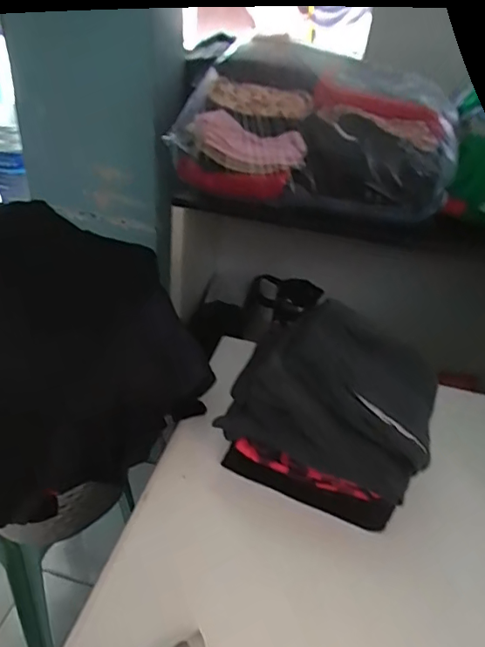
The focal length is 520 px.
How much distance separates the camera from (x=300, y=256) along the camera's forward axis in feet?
3.345

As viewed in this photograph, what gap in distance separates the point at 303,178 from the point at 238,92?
0.148 meters

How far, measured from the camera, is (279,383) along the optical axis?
0.610 metres

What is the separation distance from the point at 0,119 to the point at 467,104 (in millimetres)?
1499

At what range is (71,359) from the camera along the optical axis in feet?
2.887

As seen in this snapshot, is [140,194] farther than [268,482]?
Yes

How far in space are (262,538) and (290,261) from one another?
1.844 ft

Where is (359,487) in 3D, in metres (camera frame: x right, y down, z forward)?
(0.138, 0.193, 0.607)

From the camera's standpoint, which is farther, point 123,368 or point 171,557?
point 123,368

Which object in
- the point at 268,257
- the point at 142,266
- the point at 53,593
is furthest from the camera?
the point at 53,593

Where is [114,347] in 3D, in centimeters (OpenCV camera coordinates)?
(-22.0, 4.1, 89.1)

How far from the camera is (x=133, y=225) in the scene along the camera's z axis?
1068mm

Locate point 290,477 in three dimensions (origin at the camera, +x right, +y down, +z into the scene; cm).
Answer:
(5.9, 19.2, 64.4)

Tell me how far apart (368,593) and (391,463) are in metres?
0.165

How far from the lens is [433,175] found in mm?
722

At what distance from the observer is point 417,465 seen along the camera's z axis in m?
0.574

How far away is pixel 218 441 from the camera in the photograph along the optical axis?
0.696 metres

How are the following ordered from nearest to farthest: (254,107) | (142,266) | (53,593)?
(254,107), (142,266), (53,593)

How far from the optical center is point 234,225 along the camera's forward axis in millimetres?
899

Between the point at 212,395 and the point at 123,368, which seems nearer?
the point at 212,395

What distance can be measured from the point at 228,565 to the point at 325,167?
1.786 feet

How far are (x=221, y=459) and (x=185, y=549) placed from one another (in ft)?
0.383

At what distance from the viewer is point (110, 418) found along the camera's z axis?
775 millimetres
